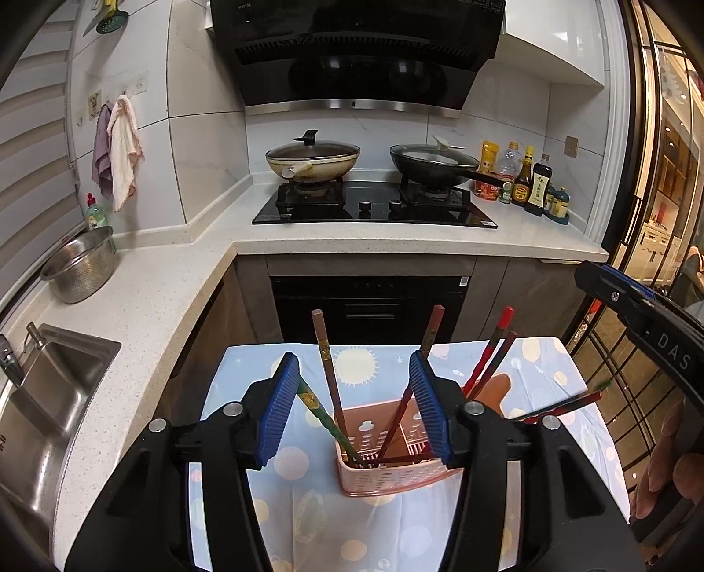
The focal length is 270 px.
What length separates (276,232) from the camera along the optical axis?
695mm

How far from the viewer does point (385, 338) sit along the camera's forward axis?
35.47 inches

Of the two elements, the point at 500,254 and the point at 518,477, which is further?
the point at 500,254

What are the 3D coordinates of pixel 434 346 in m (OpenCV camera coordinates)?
(0.133, 0.098, 0.422)

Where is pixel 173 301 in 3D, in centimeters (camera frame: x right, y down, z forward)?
(-35.5, 3.1, 45.2)

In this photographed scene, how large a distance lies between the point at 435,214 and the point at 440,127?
0.515m

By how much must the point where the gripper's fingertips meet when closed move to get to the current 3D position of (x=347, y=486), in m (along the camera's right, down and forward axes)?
(-0.005, 0.180, 0.101)

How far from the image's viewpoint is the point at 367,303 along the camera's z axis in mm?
808

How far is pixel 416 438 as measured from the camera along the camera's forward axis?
0.961ft

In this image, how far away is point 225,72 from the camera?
2.202ft

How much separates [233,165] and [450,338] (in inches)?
41.10

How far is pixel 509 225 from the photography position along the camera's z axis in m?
0.799

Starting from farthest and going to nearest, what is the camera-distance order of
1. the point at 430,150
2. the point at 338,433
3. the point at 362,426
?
the point at 430,150 → the point at 362,426 → the point at 338,433

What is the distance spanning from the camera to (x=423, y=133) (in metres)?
1.015

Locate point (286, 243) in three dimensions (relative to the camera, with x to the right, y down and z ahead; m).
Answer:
(-0.167, -0.106, 0.666)

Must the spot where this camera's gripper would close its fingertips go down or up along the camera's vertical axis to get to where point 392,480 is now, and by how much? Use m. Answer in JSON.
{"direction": "down", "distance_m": 0.155}

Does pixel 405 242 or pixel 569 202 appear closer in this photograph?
pixel 405 242

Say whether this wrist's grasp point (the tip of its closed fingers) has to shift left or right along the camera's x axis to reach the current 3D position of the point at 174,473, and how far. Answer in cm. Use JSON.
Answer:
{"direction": "left", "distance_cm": 5.2}

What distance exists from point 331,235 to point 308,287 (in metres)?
0.173

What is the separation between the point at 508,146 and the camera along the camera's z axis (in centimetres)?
101.9

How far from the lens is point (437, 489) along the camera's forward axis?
10.24 inches

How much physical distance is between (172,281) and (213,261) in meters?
0.111

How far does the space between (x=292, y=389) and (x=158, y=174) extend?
0.732m

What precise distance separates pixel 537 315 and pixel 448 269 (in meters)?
0.493

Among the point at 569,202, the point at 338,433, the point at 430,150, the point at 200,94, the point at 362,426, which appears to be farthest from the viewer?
the point at 569,202

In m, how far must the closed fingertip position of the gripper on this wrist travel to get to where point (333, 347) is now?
0.307

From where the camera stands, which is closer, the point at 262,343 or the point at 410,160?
the point at 410,160
